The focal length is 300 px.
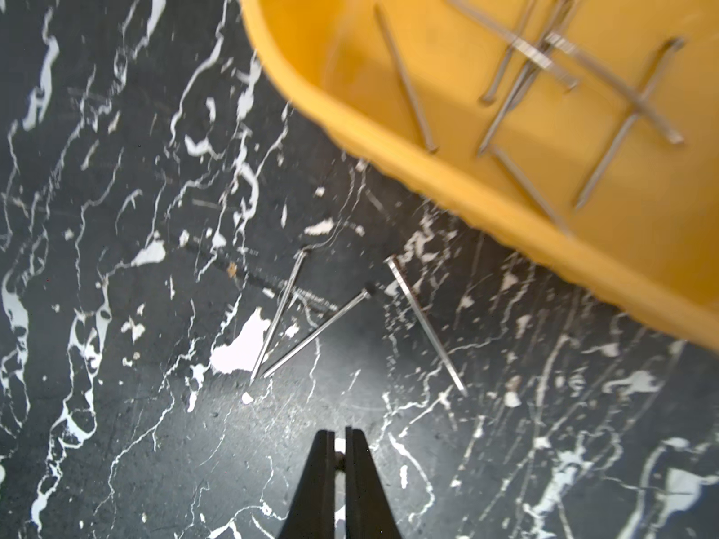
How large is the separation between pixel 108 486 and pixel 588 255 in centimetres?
26.0

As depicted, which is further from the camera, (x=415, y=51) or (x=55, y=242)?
(x=55, y=242)

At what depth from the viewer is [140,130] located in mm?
167

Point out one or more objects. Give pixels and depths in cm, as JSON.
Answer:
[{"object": "black white-veined marble table", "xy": [108, 420], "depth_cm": 17.0}, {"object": "shallow yellow-orange plastic tub", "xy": [389, 153], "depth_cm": 9.1}]

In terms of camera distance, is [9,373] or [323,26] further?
[9,373]

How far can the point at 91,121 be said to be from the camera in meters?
0.17

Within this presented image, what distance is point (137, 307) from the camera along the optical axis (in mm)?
168

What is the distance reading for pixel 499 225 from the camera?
0.09m

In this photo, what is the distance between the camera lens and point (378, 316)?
0.16 metres

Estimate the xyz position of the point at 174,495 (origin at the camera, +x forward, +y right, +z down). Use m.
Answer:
(0.167, -0.107, 0.122)

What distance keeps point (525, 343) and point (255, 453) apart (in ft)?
0.50

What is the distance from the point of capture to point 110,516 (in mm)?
170

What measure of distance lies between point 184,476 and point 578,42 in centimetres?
28.9

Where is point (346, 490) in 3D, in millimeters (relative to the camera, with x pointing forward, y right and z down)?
(67, -3, 46)

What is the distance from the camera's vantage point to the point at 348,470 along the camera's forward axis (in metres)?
0.07

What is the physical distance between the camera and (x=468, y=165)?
0.15m

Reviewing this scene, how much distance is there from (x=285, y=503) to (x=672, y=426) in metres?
0.19
